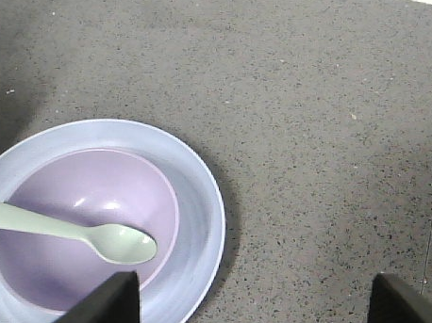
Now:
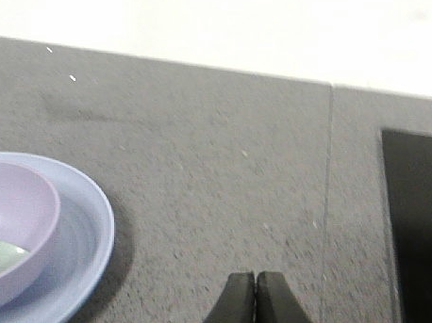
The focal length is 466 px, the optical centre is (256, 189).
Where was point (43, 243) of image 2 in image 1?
[168, 261]
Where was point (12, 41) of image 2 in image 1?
out of view
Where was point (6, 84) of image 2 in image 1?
[106, 5]
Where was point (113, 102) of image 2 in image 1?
[216, 36]
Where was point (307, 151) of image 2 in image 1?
[425, 118]
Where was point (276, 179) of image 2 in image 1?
[387, 157]
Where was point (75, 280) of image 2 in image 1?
[193, 275]
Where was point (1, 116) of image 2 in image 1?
[106, 53]
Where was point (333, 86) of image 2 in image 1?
out of view
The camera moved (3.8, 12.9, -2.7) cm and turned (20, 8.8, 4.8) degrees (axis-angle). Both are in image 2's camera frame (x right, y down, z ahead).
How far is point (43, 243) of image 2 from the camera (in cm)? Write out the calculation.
In image 1: (168, 261)
Lens distortion: small
Without the rotation = (168, 261) rotated by (-20, -8.8, -4.8) degrees = (88, 465)
Parallax in y = 465 − 243 = 222 px
Pixels from centre = 465 − 189 = 276 px
Depth = (focal length × move down − pixels from centre × move ahead) ÷ parallax = (466 × 12.9 − 276 × (-2.7)) ÷ 222 = (6011.4 − (-745.2)) ÷ 222 = 6756.6 ÷ 222 = 30.4 cm
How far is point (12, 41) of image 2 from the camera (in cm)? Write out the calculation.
In image 1: out of view, so can't triangulate
Depth ≈ 68.8 cm
